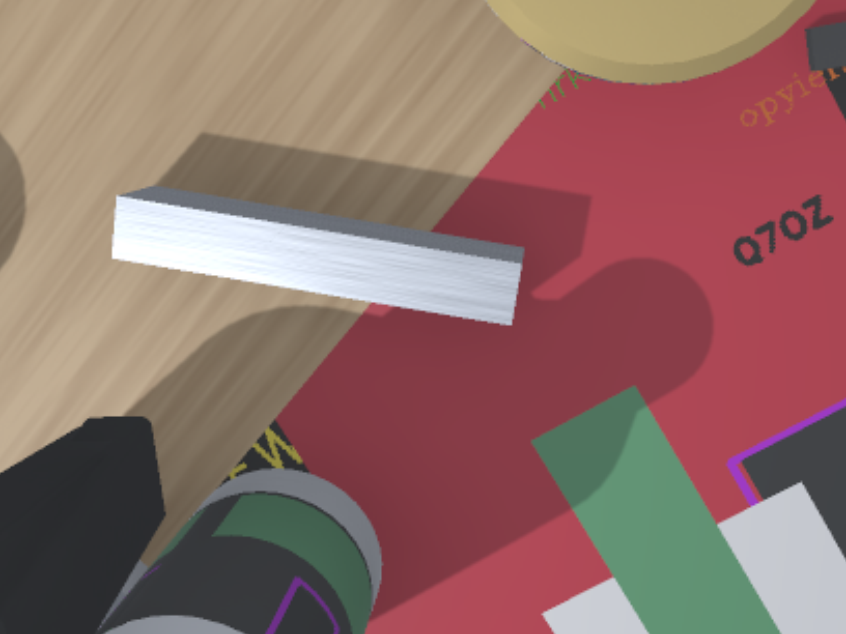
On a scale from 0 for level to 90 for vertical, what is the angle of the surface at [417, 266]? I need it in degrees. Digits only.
0
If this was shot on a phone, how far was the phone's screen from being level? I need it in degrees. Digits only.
16
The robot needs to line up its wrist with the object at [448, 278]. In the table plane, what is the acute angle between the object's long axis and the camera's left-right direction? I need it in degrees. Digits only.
8
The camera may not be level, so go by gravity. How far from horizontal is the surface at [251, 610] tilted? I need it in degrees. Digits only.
90
